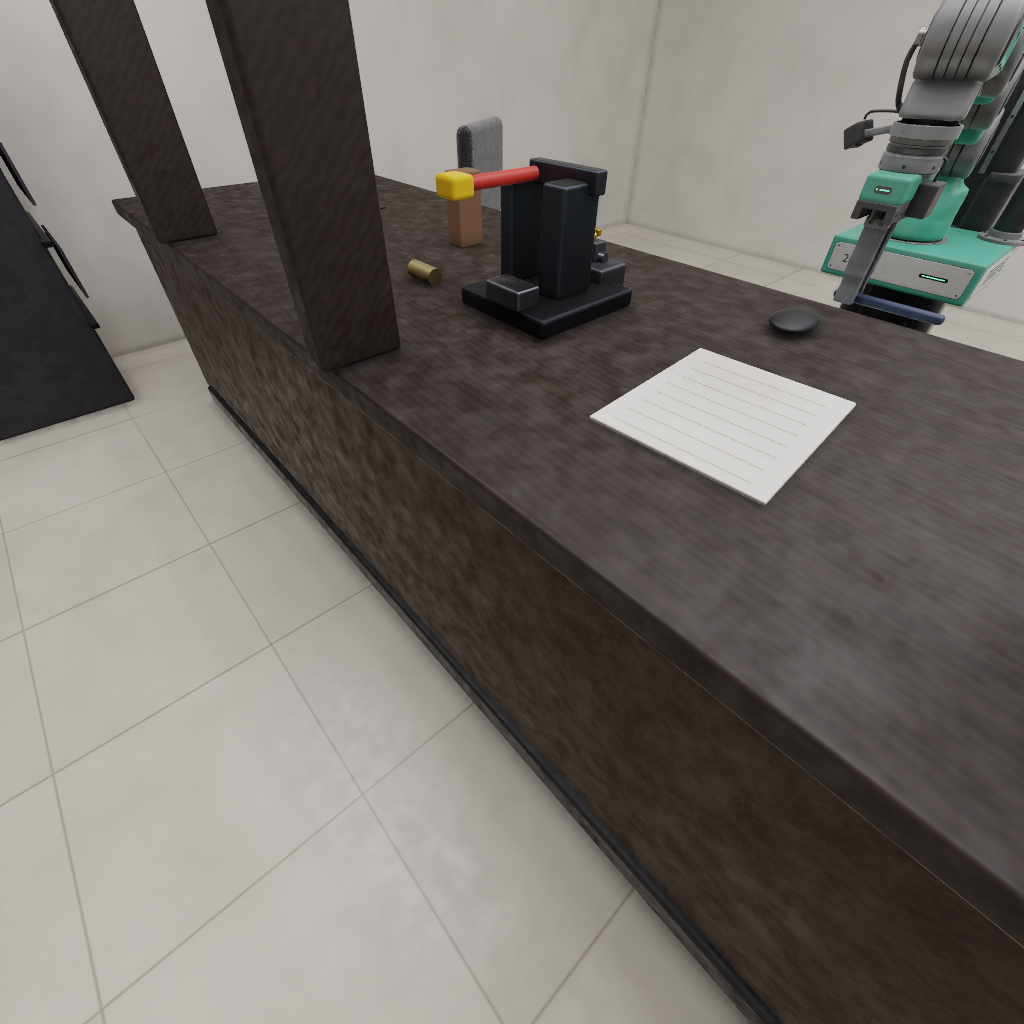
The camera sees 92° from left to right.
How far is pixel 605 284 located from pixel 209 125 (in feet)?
8.12

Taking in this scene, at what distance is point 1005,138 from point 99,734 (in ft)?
8.01

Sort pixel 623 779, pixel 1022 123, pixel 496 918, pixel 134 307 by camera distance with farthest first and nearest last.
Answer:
pixel 134 307, pixel 1022 123, pixel 496 918, pixel 623 779

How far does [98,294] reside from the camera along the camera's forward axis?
7.835 feet

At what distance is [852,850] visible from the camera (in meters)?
0.48

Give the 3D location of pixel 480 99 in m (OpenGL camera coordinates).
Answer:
(-0.201, 2.637, -3.130)

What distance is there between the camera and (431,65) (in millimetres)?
2842

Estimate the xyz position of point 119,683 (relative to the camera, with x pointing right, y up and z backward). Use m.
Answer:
(-1.010, -0.441, -1.260)

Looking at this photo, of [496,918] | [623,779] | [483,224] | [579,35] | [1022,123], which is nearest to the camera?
[623,779]

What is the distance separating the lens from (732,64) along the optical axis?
3.47 meters

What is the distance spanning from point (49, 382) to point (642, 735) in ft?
8.57

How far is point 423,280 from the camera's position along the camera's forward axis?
3.842 feet

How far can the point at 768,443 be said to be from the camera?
27.74 inches

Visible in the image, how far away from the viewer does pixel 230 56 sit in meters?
0.58

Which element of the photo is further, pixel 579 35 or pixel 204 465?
pixel 579 35

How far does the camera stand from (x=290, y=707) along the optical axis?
47.98 inches

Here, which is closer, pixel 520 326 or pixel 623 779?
pixel 623 779

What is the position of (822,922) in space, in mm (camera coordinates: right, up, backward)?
(362, -479, -571)

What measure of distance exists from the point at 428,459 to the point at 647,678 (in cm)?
42.8

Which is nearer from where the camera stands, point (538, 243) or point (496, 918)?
point (496, 918)

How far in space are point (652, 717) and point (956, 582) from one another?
1.227ft

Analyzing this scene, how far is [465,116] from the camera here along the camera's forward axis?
3122 millimetres

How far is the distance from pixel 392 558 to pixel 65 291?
1852 mm
